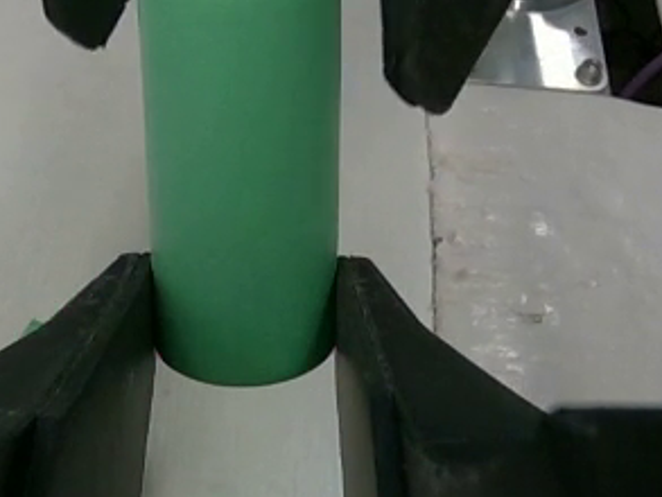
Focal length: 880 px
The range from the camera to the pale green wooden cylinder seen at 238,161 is 11.8 centimetres.
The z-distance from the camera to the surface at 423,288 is 37.2 centimetres.
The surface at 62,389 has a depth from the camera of 9.2 centimetres.
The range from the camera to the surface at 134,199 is 38.2 centimetres.
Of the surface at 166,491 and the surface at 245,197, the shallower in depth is the surface at 245,197.
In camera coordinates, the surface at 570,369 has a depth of 35.6 centimetres.
